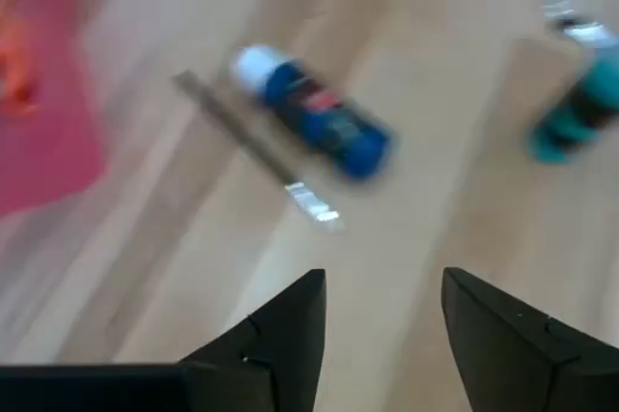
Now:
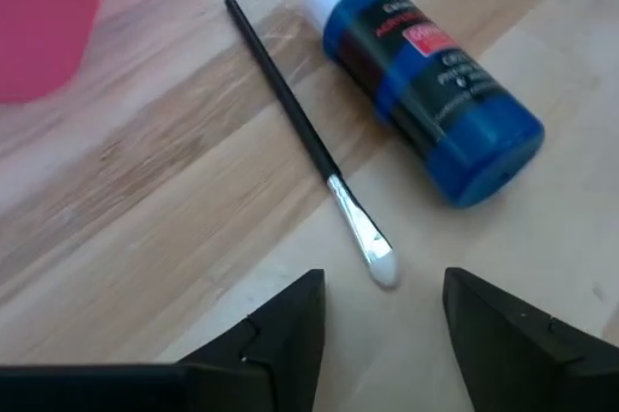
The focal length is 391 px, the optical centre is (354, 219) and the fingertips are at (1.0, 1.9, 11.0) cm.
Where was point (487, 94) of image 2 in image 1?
[364, 128]
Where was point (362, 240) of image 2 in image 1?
[319, 216]
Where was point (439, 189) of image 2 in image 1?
[352, 176]
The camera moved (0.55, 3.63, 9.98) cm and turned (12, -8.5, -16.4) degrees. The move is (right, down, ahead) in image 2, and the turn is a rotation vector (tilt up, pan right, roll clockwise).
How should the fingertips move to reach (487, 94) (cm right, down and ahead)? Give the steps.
In image 1: (364, 128)
Lens distortion: small
Corrected for the turn = (364, 128) rotated by (-12, 8.5, 16.4) degrees = (435, 224)
Shift in y = 224 - 94 = 130 px
Pixels from centre = 224 - 219 = 5 px
Depth = (focal length * move down - pixels from centre * move ahead) / shift = (391 * 3.63 - 5 * 9.98) / 130 = (1419.33 - 49.9) / 130 = 1369.43 / 130 = 10.5 cm
Right of the camera = (x - centre x) * depth / focal length = (487 - 354) * 10.5 / 391 = 3.6 cm
Down from the camera = (y - centre y) * depth / focal length = (94 - 219) * 10.5 / 391 = -3.4 cm
From the fingertips = (right, down, depth) - fingertips = (3.6, -3.4, 10.5) - (1.0, 1.9, 11.0) = (2.6, -5.3, -0.5) cm
If I closed now, would that point be between the fingertips? no
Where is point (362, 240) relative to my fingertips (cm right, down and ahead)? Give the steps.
In image 1: (319, 216)
Lens distortion: small
Corrected for the turn = (319, 216) rotated by (-12, 8.5, 16.4) degrees = (367, 296)
Shift in y = 296 - 240 = 56 px
Pixels from centre = 296 - 219 = 77 px
Depth = (focal length * move down - pixels from centre * move ahead) / shift = (391 * 3.63 - 77 * 9.98) / 56 = (1419.33 - 768.46) / 56 = 650.87 / 56 = 11.6 cm
Right of the camera = (x - centre x) * depth / focal length = (362 - 354) * 11.6 / 391 = 0.2 cm
Down from the camera = (y - centre y) * depth / focal length = (240 - 219) * 11.6 / 391 = 0.6 cm
From the fingertips = (right, down, depth) - fingertips = (0.2, 0.6, 11.6) - (1.0, 1.9, 11.0) = (-0.8, -1.3, 0.6) cm
If I closed now, would that point be between the fingertips? maybe
